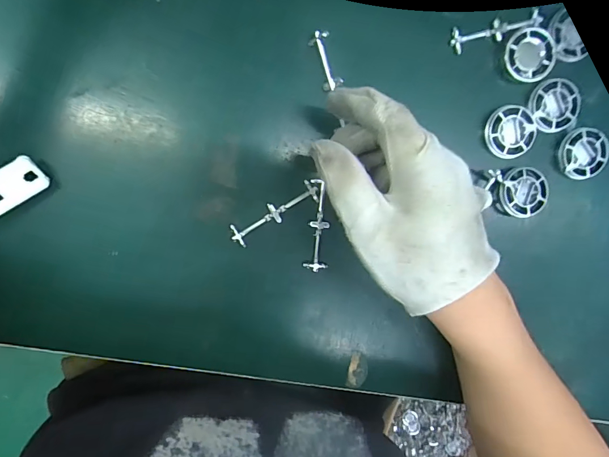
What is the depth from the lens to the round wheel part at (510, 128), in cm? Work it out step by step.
Edges: (510, 104), (510, 159)
Actual size across the view ≈ 4.3 cm
Size in the image = 159 − 104 = 55 px
Focal length ≈ 390 px
Distance from the camera = focal length × actual size / size in the image = 390 × 4.3 / 55 = 30.5 cm
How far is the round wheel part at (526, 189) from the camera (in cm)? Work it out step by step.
Edges: (497, 193), (549, 193)
Actual size across the view ≈ 4.1 cm
Size in the image = 549 − 497 = 52 px
Distance from the camera = focal length × actual size / size in the image = 390 × 4.1 / 52 = 30.7 cm
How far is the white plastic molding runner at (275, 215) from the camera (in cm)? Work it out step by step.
Edges: (229, 225), (329, 224)
Actual size across the view ≈ 7.6 cm
Size in the image = √((329 − 229)² + (225 − 224)²) = 100 px
Distance from the camera = focal length × actual size / size in the image = 390 × 7.6 / 100 = 29.6 cm
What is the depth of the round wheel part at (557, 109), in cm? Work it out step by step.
Edges: (554, 78), (554, 133)
Actual size across the view ≈ 4.3 cm
Size in the image = 133 − 78 = 55 px
Distance from the camera = focal length × actual size / size in the image = 390 × 4.3 / 55 = 30.5 cm
